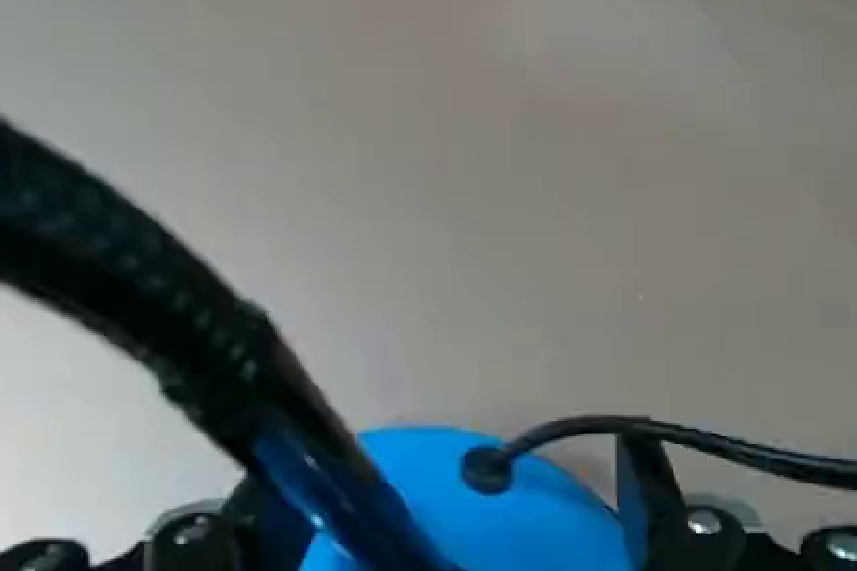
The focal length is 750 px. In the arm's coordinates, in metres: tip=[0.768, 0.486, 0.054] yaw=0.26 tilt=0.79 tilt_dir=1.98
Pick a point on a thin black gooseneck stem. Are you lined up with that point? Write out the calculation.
Thin black gooseneck stem: at (781, 454)
Where the gripper would land if lowered straight down: (495, 477)
Error right in the picture ≈ 0.070 m
Error up in the picture ≈ 0.006 m
Picture right, in the arm's axes = (cos(yaw), sin(yaw)) = (cos(0.26), sin(0.26)) = (0.966, 0.257)
Picture up, in the arm's axes = (-sin(yaw), cos(yaw)) = (-0.257, 0.966)
Move = error right * picture right + error up * picture up = 0.070 * (0.966, 0.257) + 0.006 * (-0.257, 0.966) = (0.066, 0.024) m
Target = tip + move = (0.768, 0.486) + (0.066, 0.024) = (0.834, 0.510) m
Length of the move = sqrt(0.066^2 + 0.024^2) = 0.070 m
Lined up (within 0.02 m)? 0.070 >= 0.02, so no
